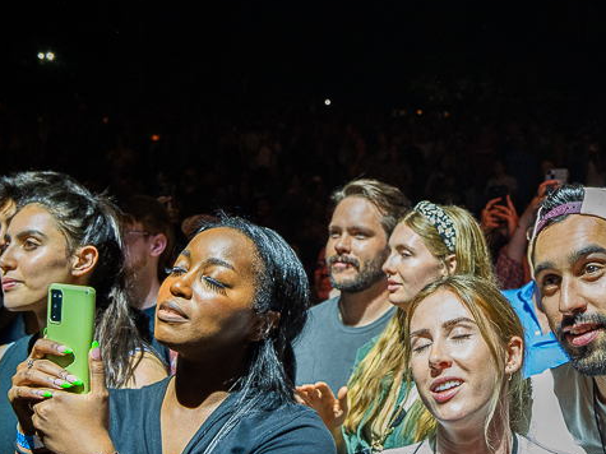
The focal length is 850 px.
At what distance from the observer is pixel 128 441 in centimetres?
217

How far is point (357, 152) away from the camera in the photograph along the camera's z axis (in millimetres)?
9389

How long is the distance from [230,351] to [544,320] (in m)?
1.55

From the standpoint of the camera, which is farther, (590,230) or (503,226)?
(503,226)

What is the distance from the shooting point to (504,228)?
230 inches

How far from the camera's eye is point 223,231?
7.56 feet

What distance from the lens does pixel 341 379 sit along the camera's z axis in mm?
3326

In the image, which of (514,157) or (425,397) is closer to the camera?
(425,397)

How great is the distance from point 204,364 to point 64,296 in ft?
1.62

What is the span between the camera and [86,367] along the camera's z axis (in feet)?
6.02

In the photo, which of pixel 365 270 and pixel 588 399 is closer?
pixel 588 399

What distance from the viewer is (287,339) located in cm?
230

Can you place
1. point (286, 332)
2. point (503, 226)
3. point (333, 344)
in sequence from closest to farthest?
point (286, 332)
point (333, 344)
point (503, 226)

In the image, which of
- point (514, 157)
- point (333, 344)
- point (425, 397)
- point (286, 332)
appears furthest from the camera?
point (514, 157)

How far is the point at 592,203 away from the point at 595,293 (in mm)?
249

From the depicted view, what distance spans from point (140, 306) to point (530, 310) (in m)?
1.75

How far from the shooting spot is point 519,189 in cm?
841

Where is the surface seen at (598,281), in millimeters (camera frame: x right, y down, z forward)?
(742, 136, 2051)

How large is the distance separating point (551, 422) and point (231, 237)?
0.97 metres

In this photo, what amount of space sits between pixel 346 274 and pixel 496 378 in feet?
5.70

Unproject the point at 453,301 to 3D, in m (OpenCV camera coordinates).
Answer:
(0.35, 0.17, 1.92)

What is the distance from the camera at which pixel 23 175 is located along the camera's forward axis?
10.4 feet

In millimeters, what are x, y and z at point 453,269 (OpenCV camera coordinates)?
(574, 163, 3191)
